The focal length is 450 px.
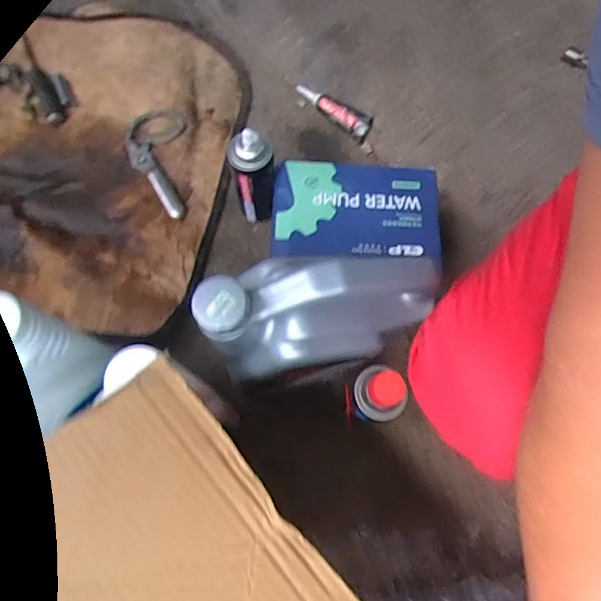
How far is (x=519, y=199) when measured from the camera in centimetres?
67.9

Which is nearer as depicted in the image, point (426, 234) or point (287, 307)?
point (287, 307)

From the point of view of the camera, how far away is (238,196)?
0.693m

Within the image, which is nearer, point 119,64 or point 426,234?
point 426,234

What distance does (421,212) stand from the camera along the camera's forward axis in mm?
591

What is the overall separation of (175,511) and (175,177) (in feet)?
1.804

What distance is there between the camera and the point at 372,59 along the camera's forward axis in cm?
75.5

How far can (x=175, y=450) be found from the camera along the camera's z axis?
1.049 feet

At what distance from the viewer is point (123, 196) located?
71.6 cm

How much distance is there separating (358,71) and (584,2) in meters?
0.420

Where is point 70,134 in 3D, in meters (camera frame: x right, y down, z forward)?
(-0.393, -0.283, 0.774)

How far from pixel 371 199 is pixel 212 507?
42.2 cm

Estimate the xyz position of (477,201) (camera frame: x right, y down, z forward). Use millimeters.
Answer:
(268, -151, 688)

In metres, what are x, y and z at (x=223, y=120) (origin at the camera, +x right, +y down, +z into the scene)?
(-0.131, -0.305, 0.769)

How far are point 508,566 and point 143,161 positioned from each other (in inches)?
30.37

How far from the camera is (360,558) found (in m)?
0.564

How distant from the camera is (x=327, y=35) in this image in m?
0.783

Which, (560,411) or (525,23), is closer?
(560,411)

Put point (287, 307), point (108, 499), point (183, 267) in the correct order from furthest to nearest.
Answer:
point (183, 267) > point (287, 307) > point (108, 499)

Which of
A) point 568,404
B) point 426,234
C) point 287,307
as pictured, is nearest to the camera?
point 568,404

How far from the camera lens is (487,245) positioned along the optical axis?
682 mm

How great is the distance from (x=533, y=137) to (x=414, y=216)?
11.00 inches

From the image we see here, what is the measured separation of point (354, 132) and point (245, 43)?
0.281m
